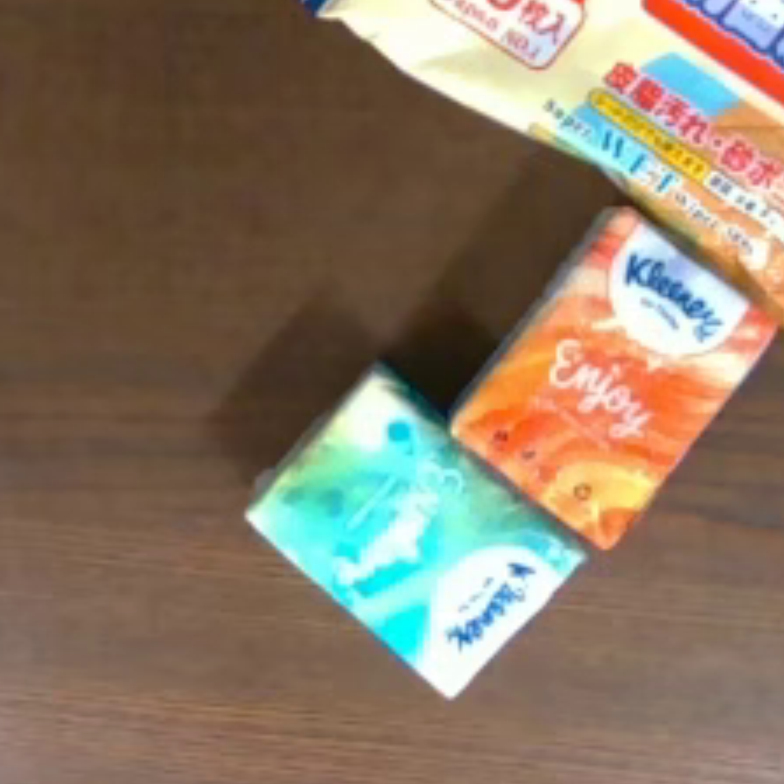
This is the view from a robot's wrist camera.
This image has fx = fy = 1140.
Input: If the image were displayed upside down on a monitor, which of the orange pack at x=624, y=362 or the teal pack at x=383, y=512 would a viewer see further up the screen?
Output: The teal pack
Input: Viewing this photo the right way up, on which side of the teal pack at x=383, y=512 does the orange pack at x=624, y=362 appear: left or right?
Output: Right
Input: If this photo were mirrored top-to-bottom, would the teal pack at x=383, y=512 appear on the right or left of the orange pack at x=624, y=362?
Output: Left
